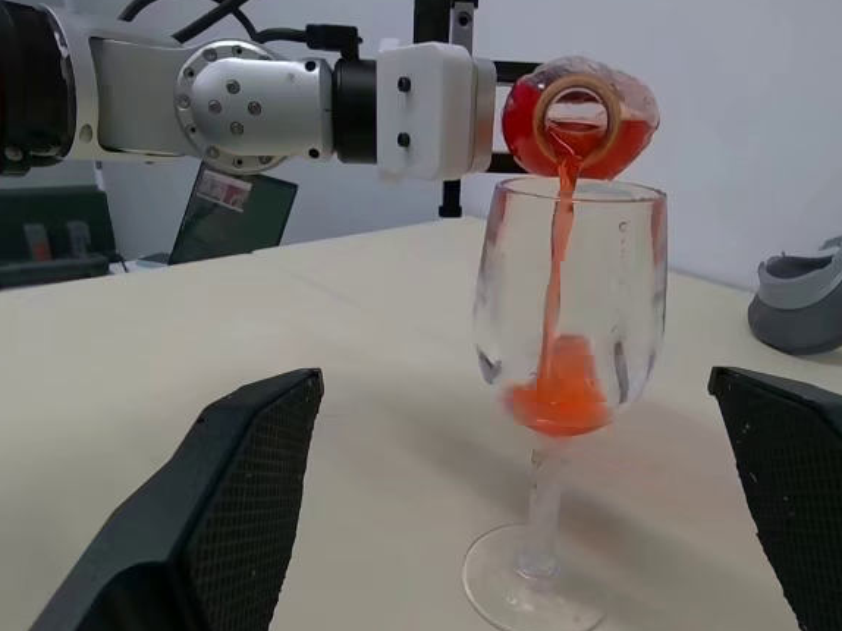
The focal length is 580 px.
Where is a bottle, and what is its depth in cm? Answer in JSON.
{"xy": [578, 107], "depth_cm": 22.2}
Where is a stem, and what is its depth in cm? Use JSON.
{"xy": [536, 558], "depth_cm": 25.6}
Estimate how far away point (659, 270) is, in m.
0.19
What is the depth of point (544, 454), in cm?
22.8
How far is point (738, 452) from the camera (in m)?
0.10
